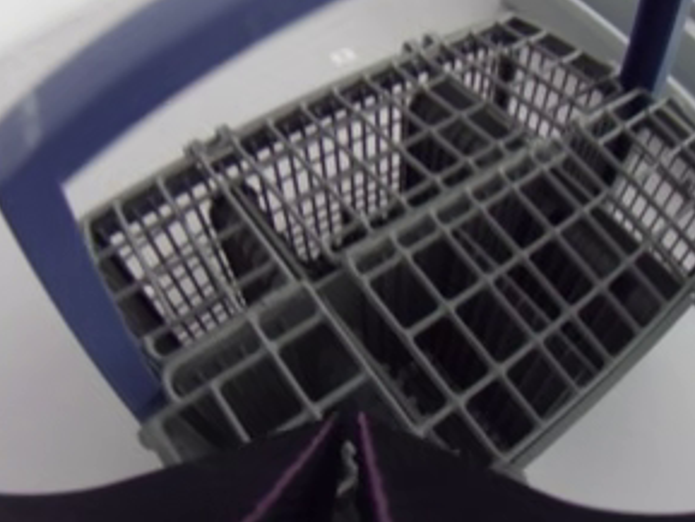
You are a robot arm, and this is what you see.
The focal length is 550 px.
Q: What's the z-distance of the point at (486, 114) from the camera? Tell me briefly.
A: Somewhere near 196 millimeters.
Q: Give the 3D distance separating the basket at pixel (465, 280) and the point at (491, 22). Tell me briefly.
A: 127 millimeters
Q: What's the distance from my viewpoint to the basket at pixel (465, 280)? Tell me briefly.
A: 163 millimeters.
Q: How far away from the viewer does the point at (188, 44) sit? Tell me briefly.
A: It's about 75 millimeters away.
Q: Measure how much further back the point at (602, 458) is relative to the point at (390, 232). Tell me briefly.
A: 73 millimeters, approximately.
Q: Estimate the distance from the camera to the point at (499, 32). Tell me briefly.
A: About 220 millimeters from the camera.
Q: From the camera, how far is the point at (491, 22)? Tell me briefly.
A: I'd say 218 millimeters.
